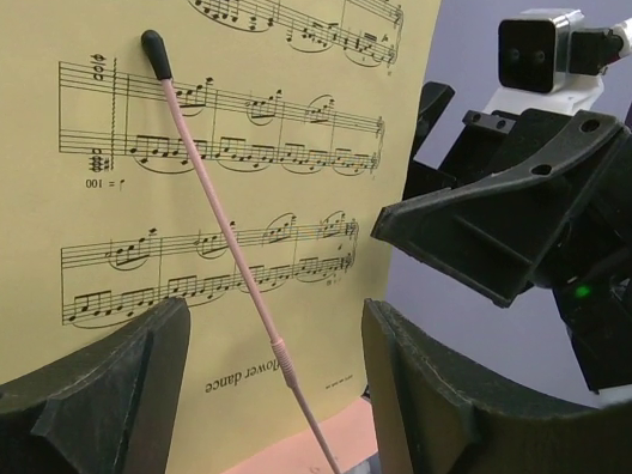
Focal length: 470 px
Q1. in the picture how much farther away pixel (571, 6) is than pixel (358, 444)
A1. about 33.0 cm

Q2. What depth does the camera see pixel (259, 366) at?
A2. about 20.8 cm

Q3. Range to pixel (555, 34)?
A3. about 26.2 cm

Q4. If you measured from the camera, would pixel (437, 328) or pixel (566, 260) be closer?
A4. pixel (566, 260)

